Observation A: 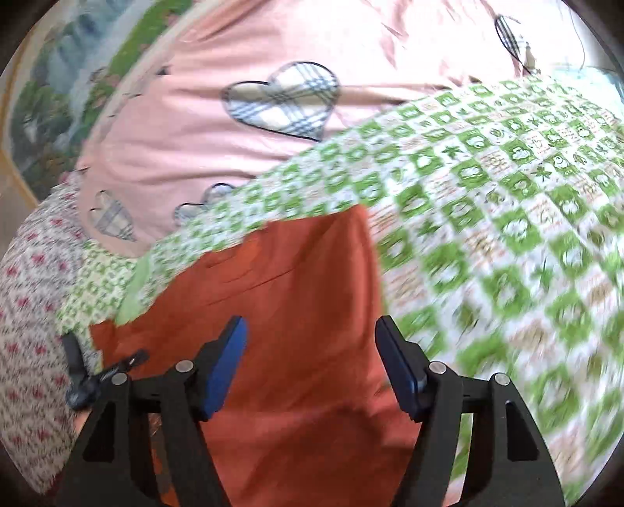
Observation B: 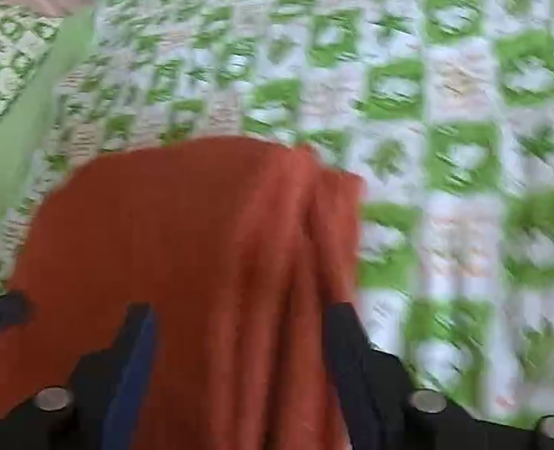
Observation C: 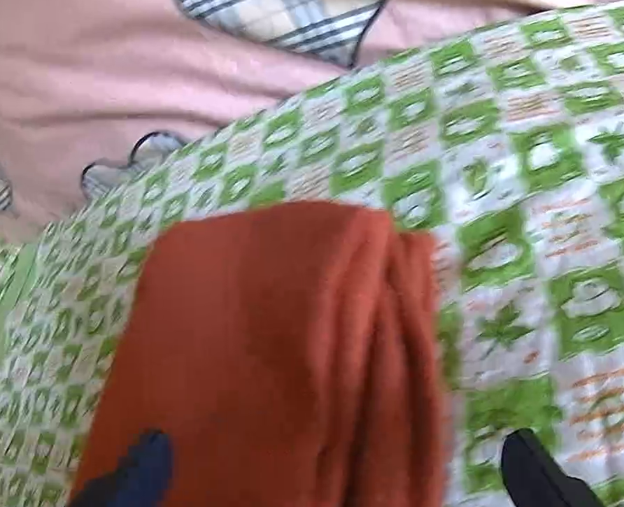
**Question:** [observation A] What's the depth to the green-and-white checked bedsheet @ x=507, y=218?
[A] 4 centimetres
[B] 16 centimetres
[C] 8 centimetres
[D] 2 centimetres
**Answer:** B

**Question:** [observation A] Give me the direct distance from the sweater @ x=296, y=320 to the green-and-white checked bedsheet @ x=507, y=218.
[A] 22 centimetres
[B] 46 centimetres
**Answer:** A

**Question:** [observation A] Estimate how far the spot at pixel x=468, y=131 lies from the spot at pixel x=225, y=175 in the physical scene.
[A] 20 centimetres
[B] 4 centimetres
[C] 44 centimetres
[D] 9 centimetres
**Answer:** C

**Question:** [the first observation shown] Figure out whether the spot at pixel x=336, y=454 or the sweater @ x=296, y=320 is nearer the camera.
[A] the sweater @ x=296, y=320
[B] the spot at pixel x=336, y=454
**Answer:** B

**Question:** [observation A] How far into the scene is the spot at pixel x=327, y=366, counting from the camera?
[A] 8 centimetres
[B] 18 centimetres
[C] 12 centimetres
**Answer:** B

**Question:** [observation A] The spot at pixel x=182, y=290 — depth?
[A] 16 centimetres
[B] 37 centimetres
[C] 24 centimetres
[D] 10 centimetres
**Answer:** B

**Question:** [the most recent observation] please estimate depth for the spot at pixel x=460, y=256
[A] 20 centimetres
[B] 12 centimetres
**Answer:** A

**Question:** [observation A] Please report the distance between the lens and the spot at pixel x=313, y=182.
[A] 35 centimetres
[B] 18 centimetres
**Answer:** A

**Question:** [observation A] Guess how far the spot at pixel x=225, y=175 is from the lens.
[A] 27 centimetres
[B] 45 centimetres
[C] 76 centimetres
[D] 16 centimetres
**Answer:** B

